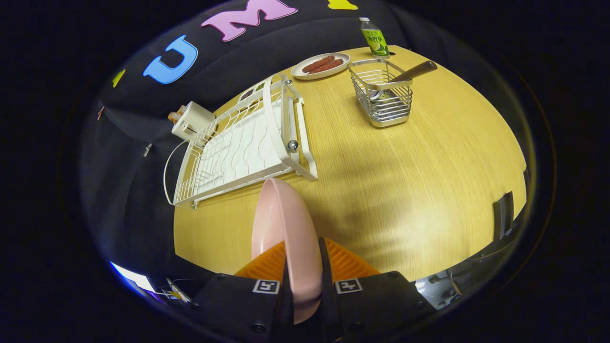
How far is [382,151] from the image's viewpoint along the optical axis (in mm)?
215

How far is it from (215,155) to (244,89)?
18.10 inches

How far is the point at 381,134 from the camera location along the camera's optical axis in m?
0.226

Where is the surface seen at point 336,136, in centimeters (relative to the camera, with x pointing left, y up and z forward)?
(-4.8, 8.4, 26.3)

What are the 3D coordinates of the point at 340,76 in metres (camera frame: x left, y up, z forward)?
(-0.086, 0.313, 0.333)

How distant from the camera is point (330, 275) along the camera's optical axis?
77mm

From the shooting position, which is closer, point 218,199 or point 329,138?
point 329,138

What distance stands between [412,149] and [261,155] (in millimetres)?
283

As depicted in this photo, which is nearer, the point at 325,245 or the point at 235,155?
the point at 325,245

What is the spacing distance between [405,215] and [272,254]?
0.165 meters

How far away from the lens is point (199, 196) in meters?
0.287

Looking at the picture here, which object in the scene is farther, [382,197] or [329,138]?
[329,138]

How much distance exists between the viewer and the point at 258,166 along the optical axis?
308mm

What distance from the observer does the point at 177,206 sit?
46.8cm

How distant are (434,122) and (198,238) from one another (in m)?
0.641

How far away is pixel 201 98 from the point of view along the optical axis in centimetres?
56.5

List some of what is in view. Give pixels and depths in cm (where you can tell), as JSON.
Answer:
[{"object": "green-labelled bottle", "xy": [374, 40]}, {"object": "pale pink round plate", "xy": [285, 238]}, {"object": "white wire dish rack", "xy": [243, 143]}, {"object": "wooden-handled spoon", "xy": [405, 76]}, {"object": "small white box", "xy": [191, 120], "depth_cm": 39.6}, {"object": "silver wire basket", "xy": [383, 97]}]

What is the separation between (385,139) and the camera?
0.720 ft
